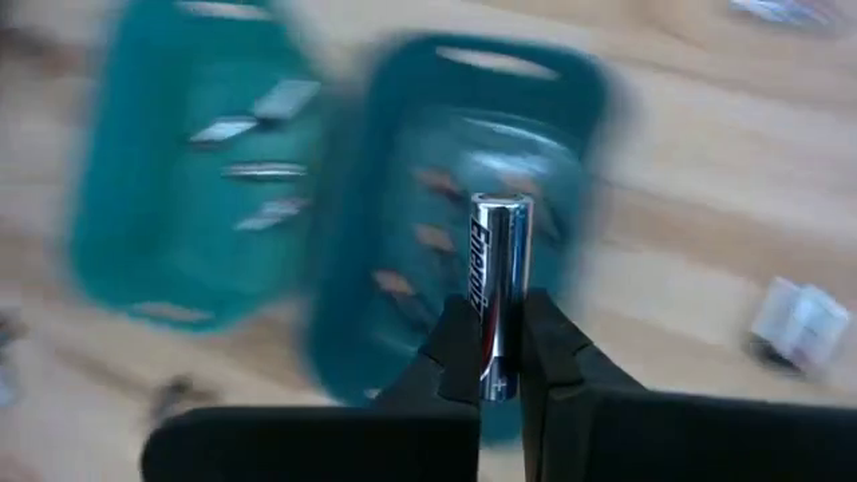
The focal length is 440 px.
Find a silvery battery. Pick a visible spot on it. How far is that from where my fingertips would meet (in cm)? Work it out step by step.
Where the fingertips would meet: at (476, 320), depth ≈ 10.9 cm
Silvery battery: at (493, 275), depth ≈ 9.1 cm
Ahead = object depth - fingertip depth = 9.1 - 10.9 = -1.8 cm
Right of the fingertips ≈ 0.2 cm
Down from the fingertips ≈ -1.2 cm
Total distance = √(ahead² + right² + down²) = √((-1.8)² + 0.2² + (-1.2)²) = 2.2 cm
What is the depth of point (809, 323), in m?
0.261
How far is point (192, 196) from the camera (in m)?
0.348
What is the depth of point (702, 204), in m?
0.276
